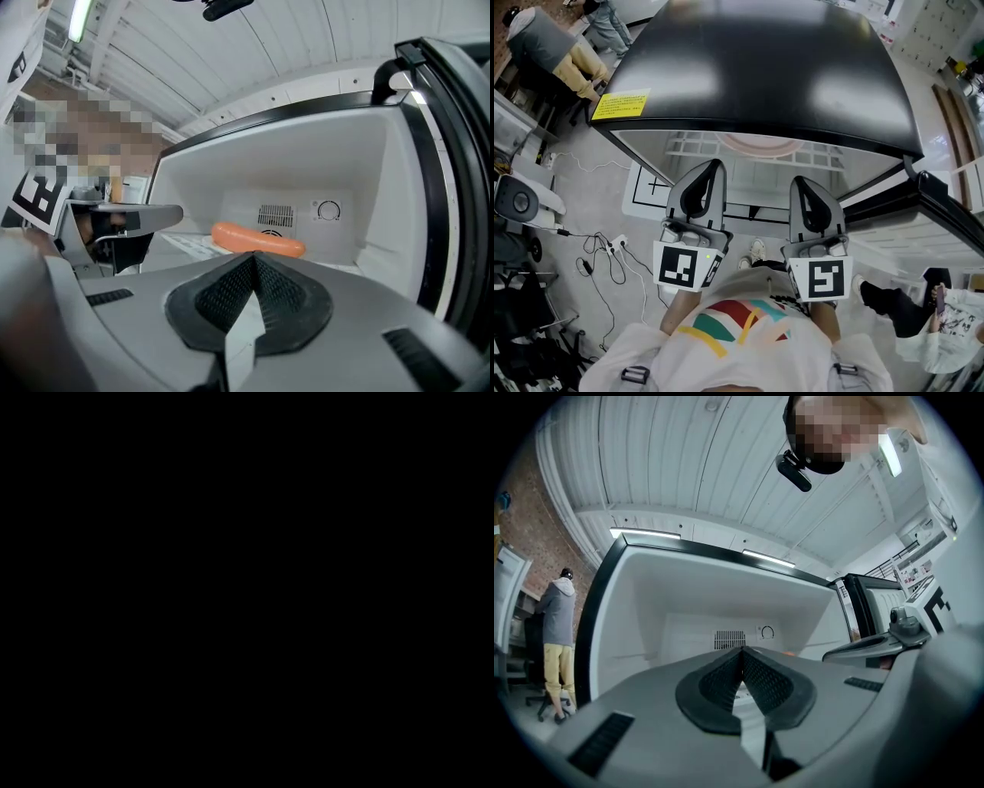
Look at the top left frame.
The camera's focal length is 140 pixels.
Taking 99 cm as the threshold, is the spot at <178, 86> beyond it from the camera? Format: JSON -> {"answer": true}
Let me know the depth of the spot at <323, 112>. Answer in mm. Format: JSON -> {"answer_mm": 98}
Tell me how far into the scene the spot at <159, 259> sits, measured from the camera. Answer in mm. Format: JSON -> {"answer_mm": 246}
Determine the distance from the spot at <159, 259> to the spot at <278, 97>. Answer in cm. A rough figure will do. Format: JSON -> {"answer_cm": 221}
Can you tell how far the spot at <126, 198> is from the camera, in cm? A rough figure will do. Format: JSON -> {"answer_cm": 151}
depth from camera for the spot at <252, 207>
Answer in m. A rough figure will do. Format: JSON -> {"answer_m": 0.34}
